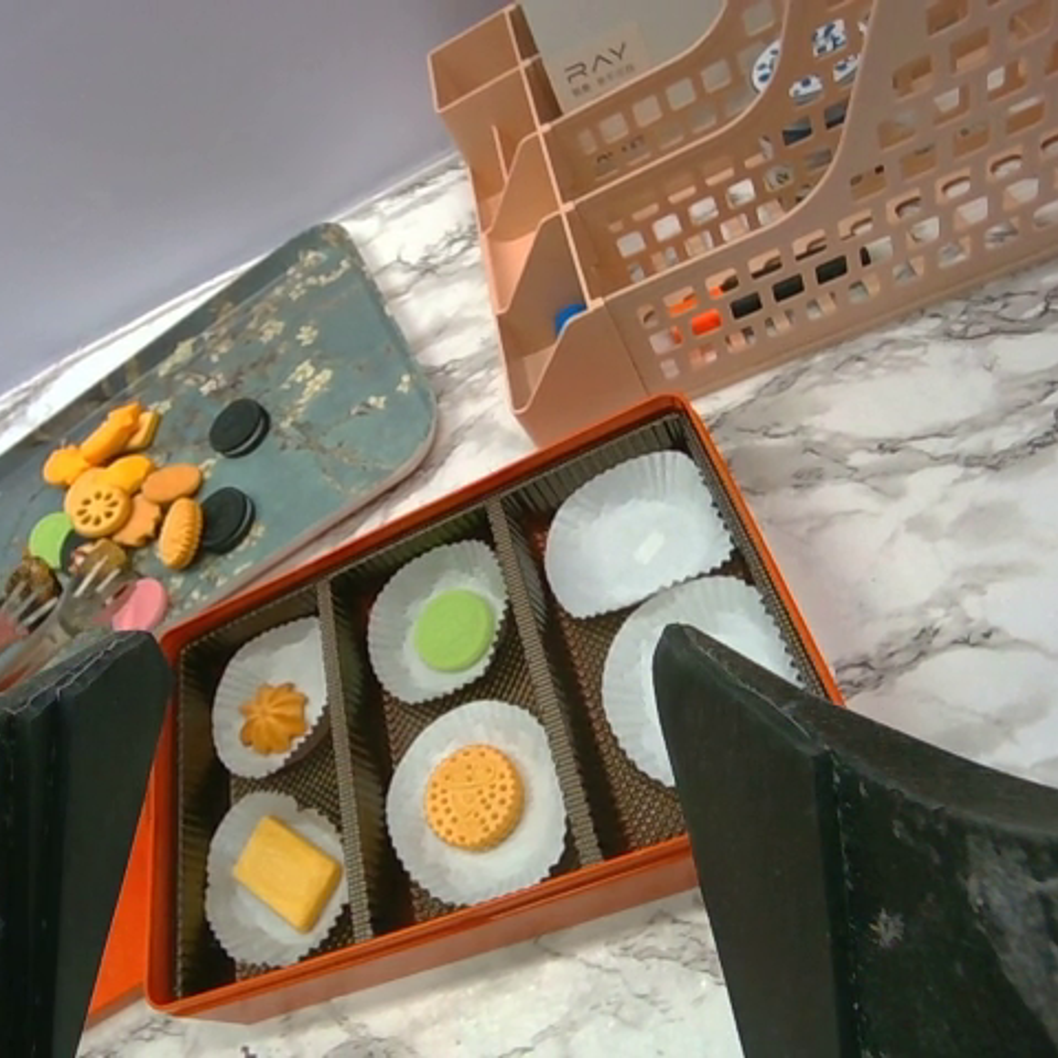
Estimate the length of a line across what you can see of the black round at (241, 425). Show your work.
Physical size ≈ 4.5 cm
Edge pixels: (217, 450), (260, 407)
Size in pixels = √((260 − 217)² + (450 − 407)²) = 61 px
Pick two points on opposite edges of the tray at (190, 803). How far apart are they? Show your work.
Physical size ≈ 21.1 cm
Edge pixels: (351, 545), (536, 933)
Size in pixels = √((536 − 351)² + (933 − 545)²) = 430 px
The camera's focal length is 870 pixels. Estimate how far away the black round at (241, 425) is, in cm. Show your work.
Distance = focal length × physical size / size in pixels = 870 × 4.5 / 61 = 64.2 cm
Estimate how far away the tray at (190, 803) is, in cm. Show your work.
Distance = focal length × physical size / size in pixels = 870 × 21.1 / 430 = 42.7 cm
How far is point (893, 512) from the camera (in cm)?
38.7
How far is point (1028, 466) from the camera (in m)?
0.369
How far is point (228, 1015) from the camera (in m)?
0.384
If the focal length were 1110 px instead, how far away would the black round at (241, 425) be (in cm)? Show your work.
Distance = focal length × physical size / size in pixels = 1110 × 4.5 / 61 = 81.9 cm
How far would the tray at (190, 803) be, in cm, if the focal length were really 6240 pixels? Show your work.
Distance = focal length × physical size / size in pixels = 6240 × 21.1 / 430 = 306.2 cm
